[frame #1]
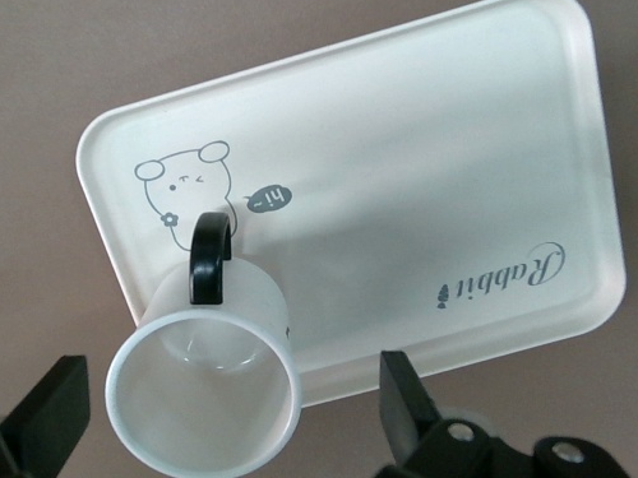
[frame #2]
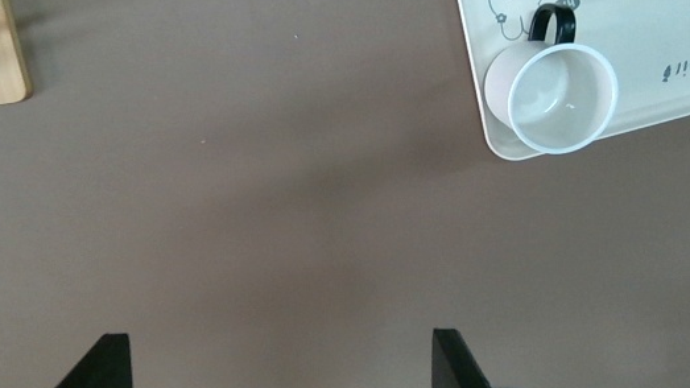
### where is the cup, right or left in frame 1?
Left

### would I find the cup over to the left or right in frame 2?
Right

